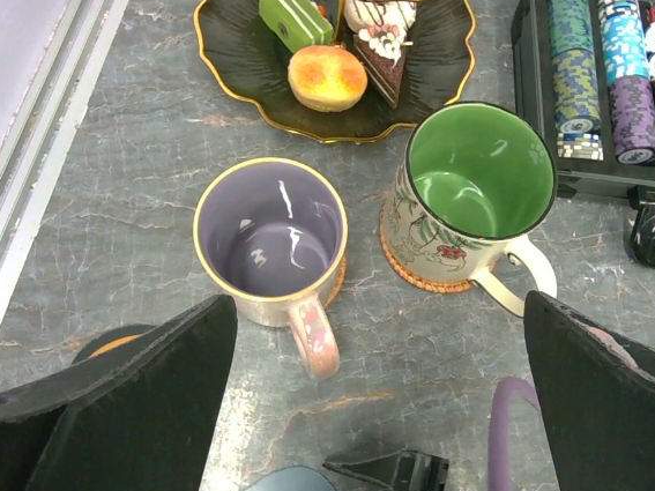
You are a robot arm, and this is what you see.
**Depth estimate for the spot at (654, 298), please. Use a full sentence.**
The spot at (654, 298) lies at roughly 41.1 cm from the camera.

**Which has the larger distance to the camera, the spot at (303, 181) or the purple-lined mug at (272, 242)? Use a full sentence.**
Given the spot at (303, 181) and the purple-lined mug at (272, 242), the farther one from the lens is the purple-lined mug at (272, 242).

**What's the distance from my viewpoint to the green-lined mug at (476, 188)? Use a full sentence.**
By my estimate, the green-lined mug at (476, 188) is 41.0 cm from the camera.

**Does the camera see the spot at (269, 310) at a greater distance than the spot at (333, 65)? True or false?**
False.

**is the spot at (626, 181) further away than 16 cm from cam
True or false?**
True.

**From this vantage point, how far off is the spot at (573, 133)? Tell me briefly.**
The spot at (573, 133) sits 39.1 cm from the camera.

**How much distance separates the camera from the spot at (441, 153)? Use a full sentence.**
The distance between the lens and the spot at (441, 153) is 38.2 cm.

